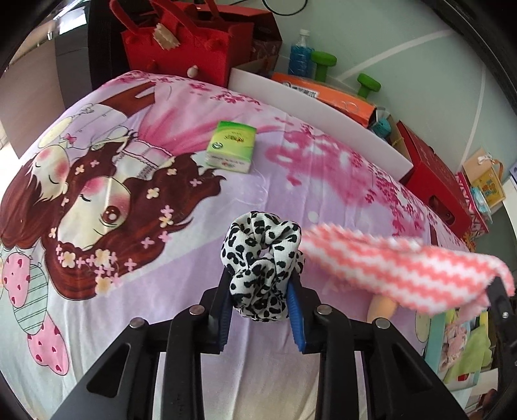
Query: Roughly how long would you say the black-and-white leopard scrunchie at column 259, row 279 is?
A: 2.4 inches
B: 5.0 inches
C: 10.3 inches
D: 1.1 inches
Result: A
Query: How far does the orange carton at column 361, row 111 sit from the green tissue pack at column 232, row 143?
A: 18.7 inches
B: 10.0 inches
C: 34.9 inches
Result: B
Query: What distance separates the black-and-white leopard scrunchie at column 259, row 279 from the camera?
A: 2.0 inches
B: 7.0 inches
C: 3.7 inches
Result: C
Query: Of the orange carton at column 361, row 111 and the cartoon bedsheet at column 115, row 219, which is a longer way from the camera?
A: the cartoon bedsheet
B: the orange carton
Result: B
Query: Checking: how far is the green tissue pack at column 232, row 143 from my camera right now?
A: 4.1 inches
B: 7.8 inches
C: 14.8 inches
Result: B
